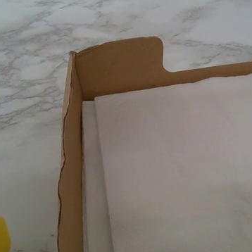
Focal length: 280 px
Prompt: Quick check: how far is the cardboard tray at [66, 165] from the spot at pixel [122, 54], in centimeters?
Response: 9.0 centimeters.

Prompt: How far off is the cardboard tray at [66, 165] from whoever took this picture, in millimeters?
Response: 128 millimeters.

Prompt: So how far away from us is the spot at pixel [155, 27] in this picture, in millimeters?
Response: 293 millimeters.

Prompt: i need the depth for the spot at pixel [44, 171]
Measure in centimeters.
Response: 18.6 centimeters.

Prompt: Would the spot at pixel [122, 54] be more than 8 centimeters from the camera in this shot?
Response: Yes.

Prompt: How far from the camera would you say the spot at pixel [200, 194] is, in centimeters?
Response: 15.1 centimeters.

